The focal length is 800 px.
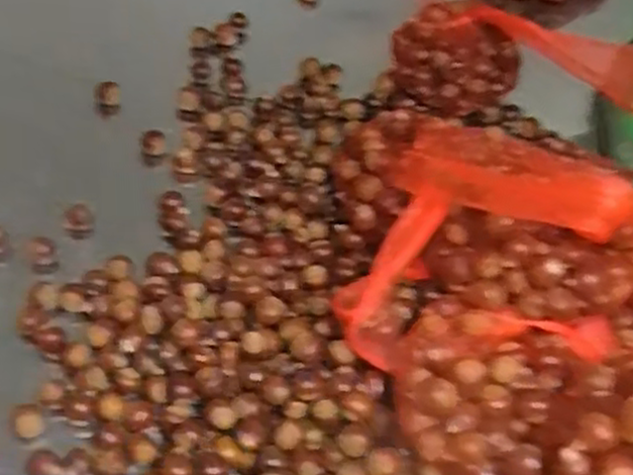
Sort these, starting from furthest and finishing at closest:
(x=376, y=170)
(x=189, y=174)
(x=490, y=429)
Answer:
(x=189, y=174) > (x=376, y=170) > (x=490, y=429)

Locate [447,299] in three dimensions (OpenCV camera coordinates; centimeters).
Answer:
(9.1, 4.4, 56.9)

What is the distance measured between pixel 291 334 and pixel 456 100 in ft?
1.01

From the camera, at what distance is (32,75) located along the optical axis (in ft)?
2.32

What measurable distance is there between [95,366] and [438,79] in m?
0.41

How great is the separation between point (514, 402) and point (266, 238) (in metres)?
0.24

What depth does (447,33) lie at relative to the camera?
750 mm

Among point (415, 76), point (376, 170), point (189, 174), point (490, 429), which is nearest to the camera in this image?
point (490, 429)

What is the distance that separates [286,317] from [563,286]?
188 millimetres

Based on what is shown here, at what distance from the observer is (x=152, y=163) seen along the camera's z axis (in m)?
0.69

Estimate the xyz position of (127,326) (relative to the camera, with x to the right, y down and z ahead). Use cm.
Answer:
(-13.8, 6.6, 57.5)

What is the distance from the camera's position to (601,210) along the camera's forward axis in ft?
1.62

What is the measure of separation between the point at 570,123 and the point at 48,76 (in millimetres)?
540

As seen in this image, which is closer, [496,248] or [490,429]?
[490,429]

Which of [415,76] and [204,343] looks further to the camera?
[415,76]

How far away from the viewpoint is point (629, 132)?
731 millimetres

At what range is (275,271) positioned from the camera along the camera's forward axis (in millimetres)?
620

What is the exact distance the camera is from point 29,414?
1.702 feet

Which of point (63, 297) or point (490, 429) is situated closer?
point (490, 429)

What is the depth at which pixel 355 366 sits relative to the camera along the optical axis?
1.795 ft

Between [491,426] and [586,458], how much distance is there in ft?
0.20

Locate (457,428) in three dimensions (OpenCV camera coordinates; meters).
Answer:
(0.083, 0.113, 0.480)

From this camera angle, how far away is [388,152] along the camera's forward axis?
0.62m
